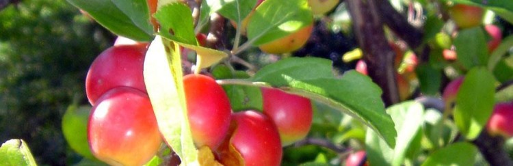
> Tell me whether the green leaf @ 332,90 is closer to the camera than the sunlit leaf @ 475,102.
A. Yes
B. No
A. Yes
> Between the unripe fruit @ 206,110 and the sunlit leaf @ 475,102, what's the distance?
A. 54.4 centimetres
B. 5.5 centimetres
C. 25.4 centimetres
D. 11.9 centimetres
C. 25.4 centimetres
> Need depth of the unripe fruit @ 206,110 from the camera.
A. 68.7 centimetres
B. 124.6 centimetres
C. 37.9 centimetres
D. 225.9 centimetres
C. 37.9 centimetres
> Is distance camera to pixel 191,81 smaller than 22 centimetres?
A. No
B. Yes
A. No
